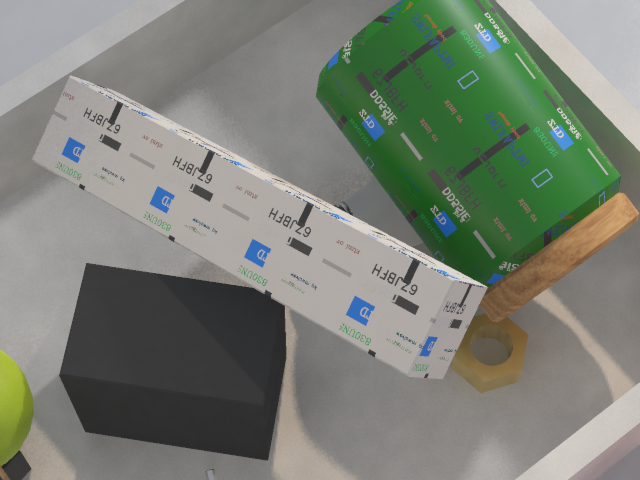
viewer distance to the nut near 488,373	70 centimeters
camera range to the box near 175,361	63 centimeters
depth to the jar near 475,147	64 centimeters
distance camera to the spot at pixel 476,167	64 centimeters
